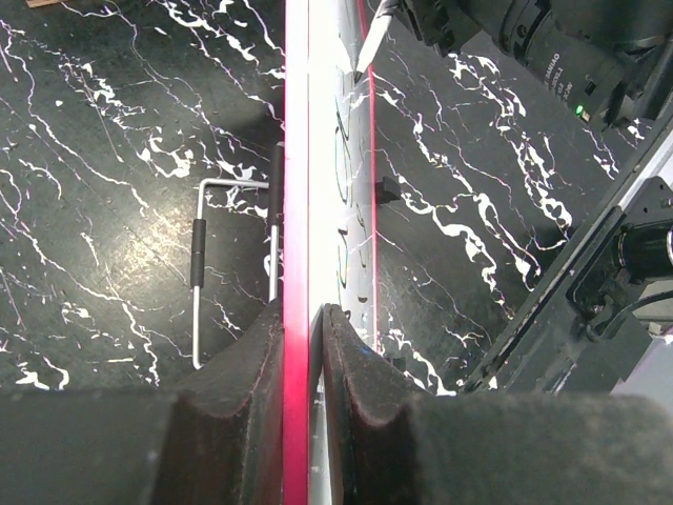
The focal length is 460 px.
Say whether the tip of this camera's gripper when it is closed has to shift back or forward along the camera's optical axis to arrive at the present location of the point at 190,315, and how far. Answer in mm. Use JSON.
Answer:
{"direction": "forward", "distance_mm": 203}

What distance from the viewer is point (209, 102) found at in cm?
37.6

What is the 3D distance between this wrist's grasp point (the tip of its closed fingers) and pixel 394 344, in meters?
0.275

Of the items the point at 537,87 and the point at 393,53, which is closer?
the point at 393,53

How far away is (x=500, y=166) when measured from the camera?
47.3cm

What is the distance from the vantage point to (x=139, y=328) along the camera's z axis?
0.337 meters

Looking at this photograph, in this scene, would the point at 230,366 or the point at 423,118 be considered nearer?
the point at 230,366

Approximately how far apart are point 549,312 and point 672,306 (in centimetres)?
17.1

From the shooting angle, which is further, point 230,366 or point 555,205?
point 555,205

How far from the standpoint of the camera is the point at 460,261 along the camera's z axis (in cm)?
44.3

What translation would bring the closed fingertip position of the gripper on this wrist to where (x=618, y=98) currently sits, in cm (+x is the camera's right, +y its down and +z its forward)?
(13.2, -8.6, 5.3)

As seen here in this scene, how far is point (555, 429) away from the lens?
1.29 inches

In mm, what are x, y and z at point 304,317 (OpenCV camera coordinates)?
(-8, 16, 113)

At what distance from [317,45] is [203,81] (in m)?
0.284

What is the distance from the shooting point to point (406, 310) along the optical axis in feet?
1.368

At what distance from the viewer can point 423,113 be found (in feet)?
1.471

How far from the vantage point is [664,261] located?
1.504 ft

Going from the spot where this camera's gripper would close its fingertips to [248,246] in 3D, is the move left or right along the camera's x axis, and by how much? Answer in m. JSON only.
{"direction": "left", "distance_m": 0.062}

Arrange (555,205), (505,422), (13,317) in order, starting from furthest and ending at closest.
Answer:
1. (555,205)
2. (13,317)
3. (505,422)

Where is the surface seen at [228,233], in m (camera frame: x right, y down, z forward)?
(-0.089, -0.016, 0.369)

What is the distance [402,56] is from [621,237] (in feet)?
0.993

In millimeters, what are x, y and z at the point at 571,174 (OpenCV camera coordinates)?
(254, -85, 504)

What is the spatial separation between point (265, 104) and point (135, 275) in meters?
0.181

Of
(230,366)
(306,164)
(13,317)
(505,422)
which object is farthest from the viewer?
(13,317)

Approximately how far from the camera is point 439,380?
42.1 centimetres

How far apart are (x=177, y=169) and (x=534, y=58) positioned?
26.5 centimetres
